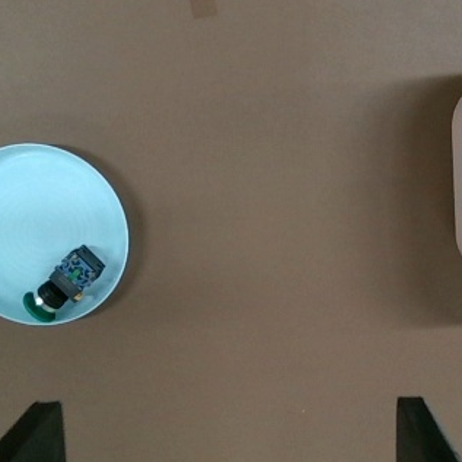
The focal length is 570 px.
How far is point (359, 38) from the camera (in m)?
0.540
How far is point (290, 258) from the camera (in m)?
0.577
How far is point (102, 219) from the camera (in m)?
0.568
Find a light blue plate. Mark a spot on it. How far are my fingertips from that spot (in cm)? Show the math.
Where the fingertips would meet: at (234, 410), depth ≈ 16.4 cm
Light blue plate: at (26, 204), depth ≈ 56.7 cm
Forward = object depth - fingertip depth = 56.7 - 16.4 = 40.3 cm
Right of the fingertips ≈ -23.4 cm
Down from the fingertips ≈ -5.5 cm
Distance = sqrt(forward^2 + right^2 + down^2) = sqrt(40.3^2 + (-23.4)^2 + (-5.5)^2) = 46.9 cm
